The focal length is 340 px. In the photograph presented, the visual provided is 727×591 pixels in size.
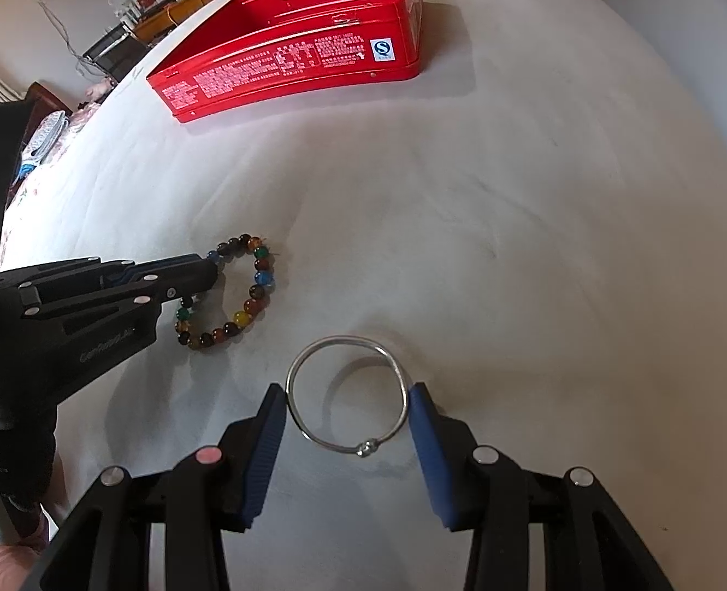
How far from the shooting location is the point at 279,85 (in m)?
0.24

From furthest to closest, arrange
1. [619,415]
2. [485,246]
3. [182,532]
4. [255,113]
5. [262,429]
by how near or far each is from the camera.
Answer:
[255,113]
[485,246]
[619,415]
[262,429]
[182,532]

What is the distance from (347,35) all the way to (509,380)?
0.24m

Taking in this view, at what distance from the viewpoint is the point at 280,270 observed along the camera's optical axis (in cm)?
17.4

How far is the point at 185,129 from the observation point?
10.64 inches

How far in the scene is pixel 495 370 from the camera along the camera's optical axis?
0.13 m

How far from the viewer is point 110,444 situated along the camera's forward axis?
6.03 inches

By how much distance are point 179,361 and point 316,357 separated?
0.08 m

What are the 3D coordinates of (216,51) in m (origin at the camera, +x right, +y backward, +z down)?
(-0.117, -0.201, -0.202)

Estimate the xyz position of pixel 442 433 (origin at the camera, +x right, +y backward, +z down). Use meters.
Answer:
(0.023, -0.088, 0.039)

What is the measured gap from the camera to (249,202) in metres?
0.20

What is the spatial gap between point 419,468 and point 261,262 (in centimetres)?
12.7

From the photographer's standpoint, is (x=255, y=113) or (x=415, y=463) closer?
(x=415, y=463)

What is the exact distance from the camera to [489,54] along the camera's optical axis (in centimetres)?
22.2

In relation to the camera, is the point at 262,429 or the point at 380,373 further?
the point at 380,373

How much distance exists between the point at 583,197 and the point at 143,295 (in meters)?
0.23

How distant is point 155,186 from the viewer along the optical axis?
0.793ft
